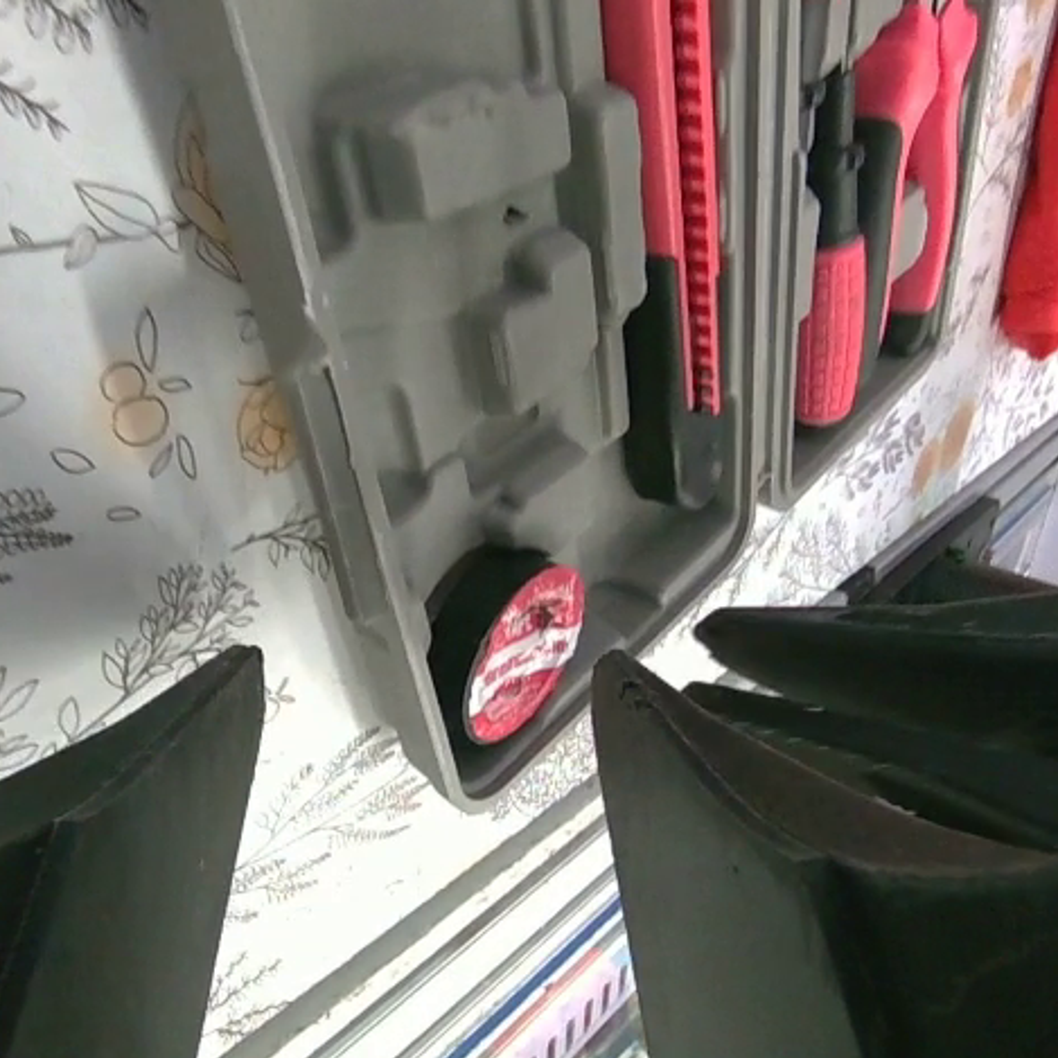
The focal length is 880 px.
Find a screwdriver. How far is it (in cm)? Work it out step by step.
Location: (829, 350)
Edges: (826, 423), (845, 67)
Size in the image = sqrt((845 - 826)^2 + (423 - 67)^2) = 357 px
True size ≈ 9.4 cm
Depth = focal length * true size / size in the image = 880 * 9.4 / 357 = 23.2 cm
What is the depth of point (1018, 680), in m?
0.144
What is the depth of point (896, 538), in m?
0.428
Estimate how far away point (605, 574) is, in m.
0.230
